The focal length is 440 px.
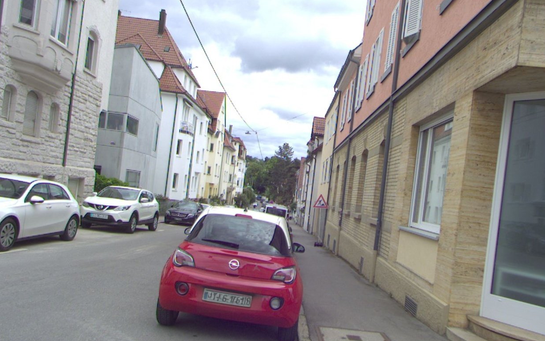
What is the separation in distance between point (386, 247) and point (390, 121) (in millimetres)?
2812

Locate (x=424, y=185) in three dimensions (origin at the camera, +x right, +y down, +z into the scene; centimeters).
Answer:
(286, 28, 816)

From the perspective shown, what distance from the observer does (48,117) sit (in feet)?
53.6

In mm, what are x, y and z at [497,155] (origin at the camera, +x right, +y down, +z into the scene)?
(2975, -190, 5768)

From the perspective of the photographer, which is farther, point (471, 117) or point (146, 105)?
point (146, 105)

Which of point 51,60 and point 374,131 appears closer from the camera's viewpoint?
point 374,131

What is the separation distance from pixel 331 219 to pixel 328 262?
8006mm

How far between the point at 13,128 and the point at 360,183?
37.8 ft

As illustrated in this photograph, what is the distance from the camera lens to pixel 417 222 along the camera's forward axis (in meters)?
8.59

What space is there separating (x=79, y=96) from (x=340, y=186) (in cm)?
1175

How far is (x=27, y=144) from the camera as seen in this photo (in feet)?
49.7

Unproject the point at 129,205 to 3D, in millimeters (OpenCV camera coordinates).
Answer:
(-4865, 1165, 14909)

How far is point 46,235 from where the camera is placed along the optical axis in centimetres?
974

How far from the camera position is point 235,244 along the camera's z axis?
505 centimetres

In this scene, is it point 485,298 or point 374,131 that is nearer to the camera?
point 485,298

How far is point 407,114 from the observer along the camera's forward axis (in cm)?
924

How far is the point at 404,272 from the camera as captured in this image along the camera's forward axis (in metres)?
8.05

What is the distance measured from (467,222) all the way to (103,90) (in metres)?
19.4

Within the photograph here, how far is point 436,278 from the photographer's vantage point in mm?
6356

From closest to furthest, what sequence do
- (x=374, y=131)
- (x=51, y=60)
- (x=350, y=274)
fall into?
(x=350, y=274) < (x=374, y=131) < (x=51, y=60)

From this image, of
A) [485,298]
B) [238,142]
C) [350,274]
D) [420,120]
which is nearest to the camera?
[485,298]

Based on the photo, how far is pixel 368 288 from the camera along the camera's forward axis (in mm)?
9424

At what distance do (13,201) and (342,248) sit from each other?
11026 millimetres
